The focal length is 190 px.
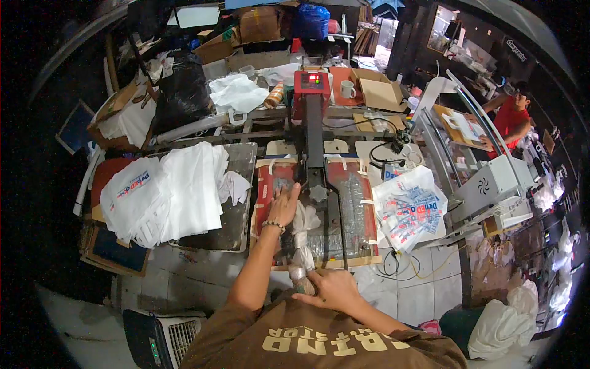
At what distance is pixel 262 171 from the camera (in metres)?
0.657

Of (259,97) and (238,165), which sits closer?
(238,165)

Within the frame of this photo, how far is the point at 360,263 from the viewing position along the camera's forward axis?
52.5 centimetres

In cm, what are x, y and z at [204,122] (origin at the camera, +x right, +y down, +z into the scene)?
(-57.0, -35.2, 92.1)

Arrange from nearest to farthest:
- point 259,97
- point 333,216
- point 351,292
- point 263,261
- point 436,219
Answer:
1. point 351,292
2. point 263,261
3. point 333,216
4. point 436,219
5. point 259,97

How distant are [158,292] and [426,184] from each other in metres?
2.155

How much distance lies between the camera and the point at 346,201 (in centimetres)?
59.5

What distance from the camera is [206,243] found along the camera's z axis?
0.721 m

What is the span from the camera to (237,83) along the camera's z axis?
109.6 centimetres

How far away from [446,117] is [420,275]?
4.178 ft

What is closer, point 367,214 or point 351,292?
point 351,292

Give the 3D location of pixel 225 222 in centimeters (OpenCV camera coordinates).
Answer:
(-33.5, 15.5, 73.3)

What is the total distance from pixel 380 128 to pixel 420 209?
0.500 m

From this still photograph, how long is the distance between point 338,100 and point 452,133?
85.5cm

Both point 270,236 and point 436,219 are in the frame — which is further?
point 436,219

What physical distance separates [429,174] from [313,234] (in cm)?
68.4

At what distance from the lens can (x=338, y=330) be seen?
28.2 cm

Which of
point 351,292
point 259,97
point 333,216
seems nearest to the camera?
point 351,292

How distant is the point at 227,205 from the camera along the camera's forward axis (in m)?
0.761

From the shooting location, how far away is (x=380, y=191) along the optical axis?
776 mm

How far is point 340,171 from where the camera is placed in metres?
0.651

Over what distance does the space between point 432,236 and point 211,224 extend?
0.911m

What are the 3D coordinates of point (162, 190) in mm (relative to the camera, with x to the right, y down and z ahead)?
(-600, 22, 624)
